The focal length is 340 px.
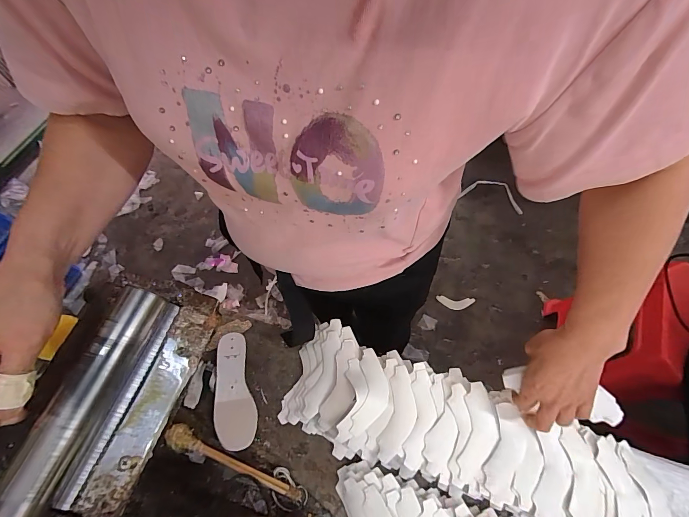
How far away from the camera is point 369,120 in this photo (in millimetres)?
190

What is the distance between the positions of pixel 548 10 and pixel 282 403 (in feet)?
1.60

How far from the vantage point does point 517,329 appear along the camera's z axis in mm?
1199

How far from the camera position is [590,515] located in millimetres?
396

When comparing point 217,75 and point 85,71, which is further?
point 85,71

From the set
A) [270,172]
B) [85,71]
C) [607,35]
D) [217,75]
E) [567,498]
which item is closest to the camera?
[607,35]

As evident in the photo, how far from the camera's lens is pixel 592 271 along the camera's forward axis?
30.8 cm

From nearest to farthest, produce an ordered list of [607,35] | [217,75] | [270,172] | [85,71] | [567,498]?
[607,35], [217,75], [270,172], [85,71], [567,498]

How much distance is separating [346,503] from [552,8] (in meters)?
0.50

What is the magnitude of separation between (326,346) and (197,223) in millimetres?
1200

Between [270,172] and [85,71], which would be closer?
[270,172]

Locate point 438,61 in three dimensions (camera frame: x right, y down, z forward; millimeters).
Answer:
(46, -97, 166)

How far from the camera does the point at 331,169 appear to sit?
21.4cm

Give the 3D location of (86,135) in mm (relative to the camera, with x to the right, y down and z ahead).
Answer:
(-231, -110, 302)

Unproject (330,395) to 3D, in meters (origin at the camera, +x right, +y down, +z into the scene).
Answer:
(-0.020, 0.186, 0.458)

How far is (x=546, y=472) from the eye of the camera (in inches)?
16.17

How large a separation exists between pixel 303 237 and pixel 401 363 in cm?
27.2

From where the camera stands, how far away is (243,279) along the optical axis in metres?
1.34

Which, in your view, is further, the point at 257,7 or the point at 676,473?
the point at 676,473

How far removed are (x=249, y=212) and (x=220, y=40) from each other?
13.2 centimetres

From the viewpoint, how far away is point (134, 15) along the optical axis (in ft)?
0.63

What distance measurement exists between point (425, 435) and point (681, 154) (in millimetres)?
383

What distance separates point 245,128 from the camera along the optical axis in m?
0.22
